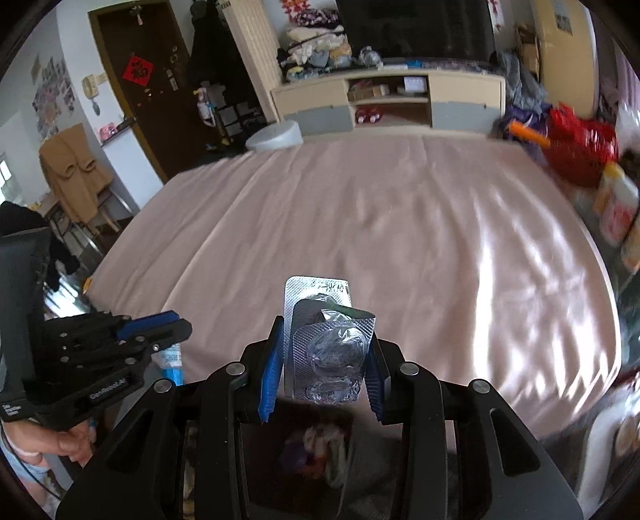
Given the spot at pixel x=180, y=138 and the spot at pixel x=201, y=438, return the one closer to the camera. Format: JSON
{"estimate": "spot at pixel x=201, y=438"}
I'd like to know the distance between the spot at pixel x=201, y=438 and the spot at pixel x=454, y=133. Report lengths in metres. Format: JSON
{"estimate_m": 1.660}
Does the camera see the spot at pixel x=172, y=227 from a shorter distance than the spot at pixel x=454, y=133? Format: JSON
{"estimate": true}
Find the distance between the spot at pixel x=505, y=244 and the camera. Report lengths in metres. Format: JSON
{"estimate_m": 0.234}
What's the distance from my viewpoint to the spot at pixel x=335, y=389 (metres)? Format: JSON
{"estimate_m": 0.104}
Give me the range from the camera to the spot at pixel x=443, y=95. Report lengths in metres. Format: JSON
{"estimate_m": 1.038}
